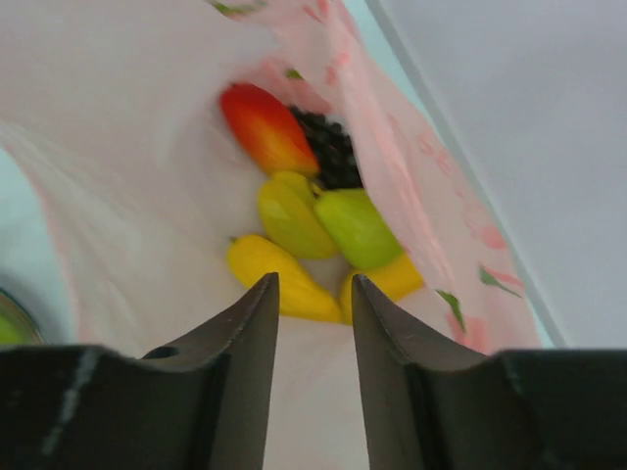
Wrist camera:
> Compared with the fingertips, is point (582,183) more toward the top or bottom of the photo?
Point (582,183) is closer to the top edge than the fingertips.
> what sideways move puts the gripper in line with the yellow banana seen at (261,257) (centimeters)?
About 4.3 centimeters to the left.
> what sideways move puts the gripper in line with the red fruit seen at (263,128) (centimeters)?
About 4.4 centimeters to the left.
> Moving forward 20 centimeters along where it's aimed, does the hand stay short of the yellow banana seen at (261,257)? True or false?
false
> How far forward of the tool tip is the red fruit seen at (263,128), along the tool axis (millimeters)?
223 millimeters forward.
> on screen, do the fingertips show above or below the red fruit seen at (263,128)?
The fingertips appear below the red fruit seen at (263,128) in the shot.
